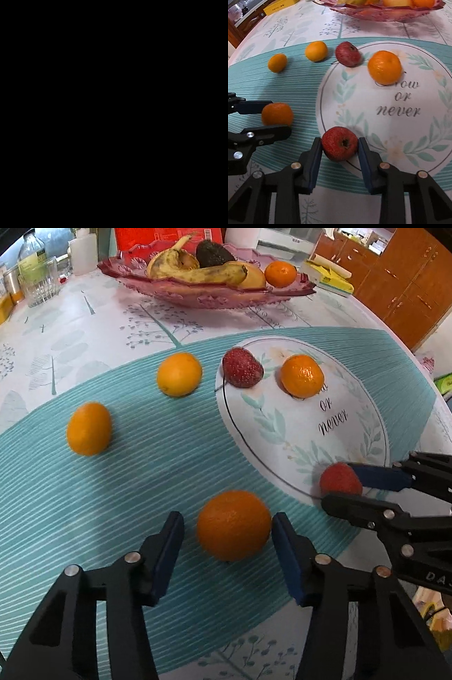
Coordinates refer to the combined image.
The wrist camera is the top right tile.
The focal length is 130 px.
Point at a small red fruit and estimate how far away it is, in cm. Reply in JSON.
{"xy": [339, 143], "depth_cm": 10.5}
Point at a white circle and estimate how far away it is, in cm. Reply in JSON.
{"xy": [392, 110], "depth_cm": 13.8}
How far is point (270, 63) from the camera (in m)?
0.189
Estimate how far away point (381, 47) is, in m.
0.181
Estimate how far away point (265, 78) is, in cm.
21.6
